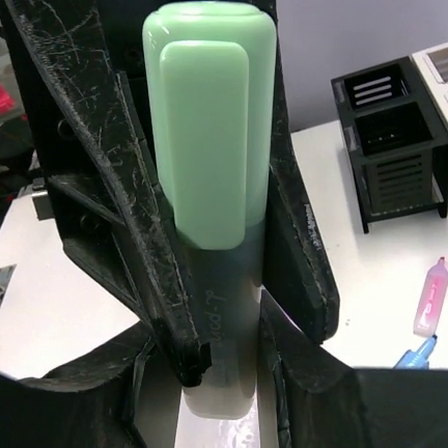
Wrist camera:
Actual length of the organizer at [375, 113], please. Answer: 8.3 inches
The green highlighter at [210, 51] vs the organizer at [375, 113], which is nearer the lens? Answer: the green highlighter
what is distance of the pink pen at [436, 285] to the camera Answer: 18.6 inches
